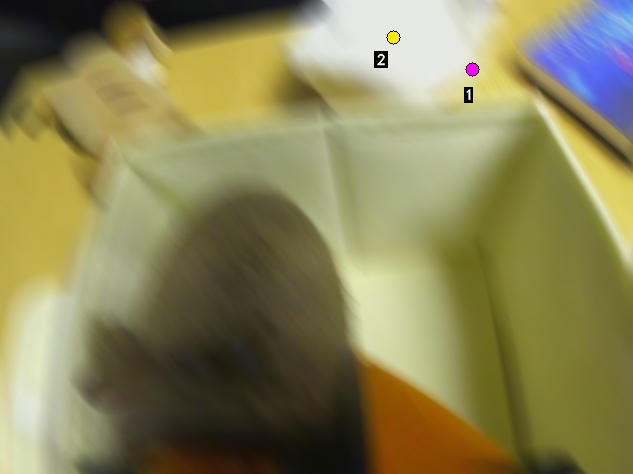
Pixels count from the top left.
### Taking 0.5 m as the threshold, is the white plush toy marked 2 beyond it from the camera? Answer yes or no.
No.

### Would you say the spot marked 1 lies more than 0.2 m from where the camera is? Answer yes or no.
Yes.

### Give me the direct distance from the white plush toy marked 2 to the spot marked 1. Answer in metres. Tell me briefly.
About 0.092 m, straight-line.

